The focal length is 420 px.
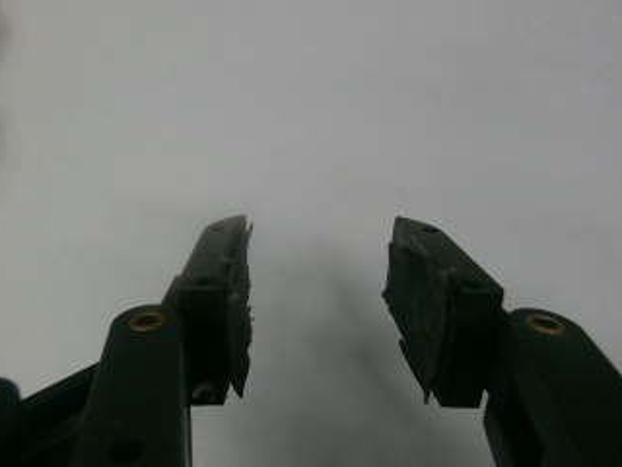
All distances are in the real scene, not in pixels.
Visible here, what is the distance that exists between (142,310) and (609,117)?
0.230 meters

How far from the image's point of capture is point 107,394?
54mm

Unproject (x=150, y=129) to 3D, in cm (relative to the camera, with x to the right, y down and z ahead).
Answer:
(-7.8, -5.1, 19.9)

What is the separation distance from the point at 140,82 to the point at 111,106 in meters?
0.021

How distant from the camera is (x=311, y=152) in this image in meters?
0.194

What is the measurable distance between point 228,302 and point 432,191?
129mm

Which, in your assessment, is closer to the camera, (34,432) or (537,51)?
(34,432)

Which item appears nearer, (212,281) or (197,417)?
(212,281)

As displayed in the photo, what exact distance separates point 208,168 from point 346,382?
108 mm

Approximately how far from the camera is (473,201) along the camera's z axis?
0.182 m

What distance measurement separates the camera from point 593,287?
0.163 metres

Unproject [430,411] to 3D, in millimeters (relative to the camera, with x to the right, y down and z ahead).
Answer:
(38, 57, 137)

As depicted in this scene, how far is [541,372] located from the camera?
61mm

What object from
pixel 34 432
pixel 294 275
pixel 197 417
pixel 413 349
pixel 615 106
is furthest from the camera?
pixel 615 106

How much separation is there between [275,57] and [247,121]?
0.166 ft

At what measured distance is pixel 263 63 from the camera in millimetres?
226

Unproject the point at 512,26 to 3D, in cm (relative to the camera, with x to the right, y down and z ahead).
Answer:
(11.3, -11.8, 24.8)

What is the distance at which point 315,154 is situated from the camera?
193mm

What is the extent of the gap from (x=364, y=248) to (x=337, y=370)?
4.9 cm

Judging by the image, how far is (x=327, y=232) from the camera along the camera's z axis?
0.562 feet

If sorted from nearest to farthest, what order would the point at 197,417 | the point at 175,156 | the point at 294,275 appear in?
the point at 197,417
the point at 294,275
the point at 175,156

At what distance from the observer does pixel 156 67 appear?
224 millimetres

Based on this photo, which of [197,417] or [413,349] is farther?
[197,417]
